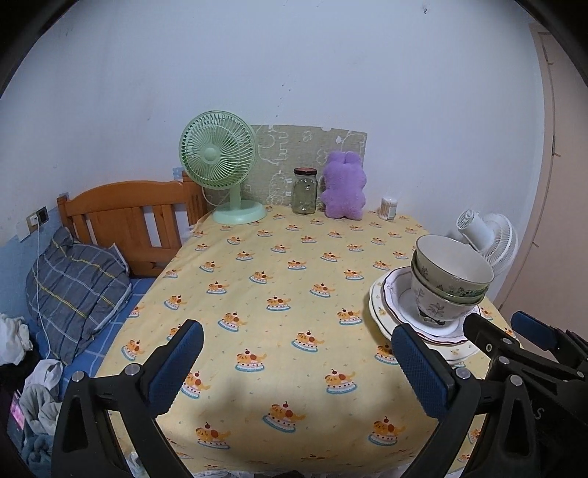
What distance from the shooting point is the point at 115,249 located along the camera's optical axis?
0.802 m

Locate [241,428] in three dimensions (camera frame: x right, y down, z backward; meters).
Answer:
(-0.058, 0.181, -0.183)

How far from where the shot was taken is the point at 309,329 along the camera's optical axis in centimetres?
31.6

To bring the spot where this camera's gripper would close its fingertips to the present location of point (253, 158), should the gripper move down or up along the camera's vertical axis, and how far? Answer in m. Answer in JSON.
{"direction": "up", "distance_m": 0.279}

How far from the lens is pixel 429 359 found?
72 millimetres

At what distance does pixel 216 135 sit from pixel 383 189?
58.4cm

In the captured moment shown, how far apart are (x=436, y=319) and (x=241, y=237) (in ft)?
1.522

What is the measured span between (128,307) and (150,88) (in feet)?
2.758

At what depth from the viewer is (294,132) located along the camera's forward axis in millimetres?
657

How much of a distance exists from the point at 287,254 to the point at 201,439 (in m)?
0.393

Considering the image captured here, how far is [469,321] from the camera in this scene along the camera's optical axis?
0.119 m

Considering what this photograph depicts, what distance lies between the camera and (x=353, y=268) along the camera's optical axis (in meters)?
0.456

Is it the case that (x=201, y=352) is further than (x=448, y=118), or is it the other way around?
(x=448, y=118)

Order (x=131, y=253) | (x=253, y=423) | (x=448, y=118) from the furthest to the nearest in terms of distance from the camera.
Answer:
(x=131, y=253) > (x=448, y=118) > (x=253, y=423)

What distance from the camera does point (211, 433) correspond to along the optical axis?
17.1 cm

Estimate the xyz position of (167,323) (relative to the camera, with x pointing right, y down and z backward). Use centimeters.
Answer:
(-20.1, 10.4, -30.1)

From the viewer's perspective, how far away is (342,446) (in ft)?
0.550

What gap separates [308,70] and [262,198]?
0.482 metres

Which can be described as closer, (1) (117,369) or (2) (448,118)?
(1) (117,369)

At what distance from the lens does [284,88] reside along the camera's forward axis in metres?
0.576

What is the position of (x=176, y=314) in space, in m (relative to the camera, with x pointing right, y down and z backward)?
(-0.192, 0.093, -0.319)

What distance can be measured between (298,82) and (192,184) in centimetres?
49.9

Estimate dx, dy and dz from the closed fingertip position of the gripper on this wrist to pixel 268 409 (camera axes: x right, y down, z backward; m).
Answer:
(-0.030, 0.133, -0.076)

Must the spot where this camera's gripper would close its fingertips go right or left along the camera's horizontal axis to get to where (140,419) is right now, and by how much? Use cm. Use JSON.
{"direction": "left", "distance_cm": 4.5}

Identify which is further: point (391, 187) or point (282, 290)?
point (391, 187)

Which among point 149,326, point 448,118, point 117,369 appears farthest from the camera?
point 448,118

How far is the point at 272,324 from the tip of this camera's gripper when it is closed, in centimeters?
20.5
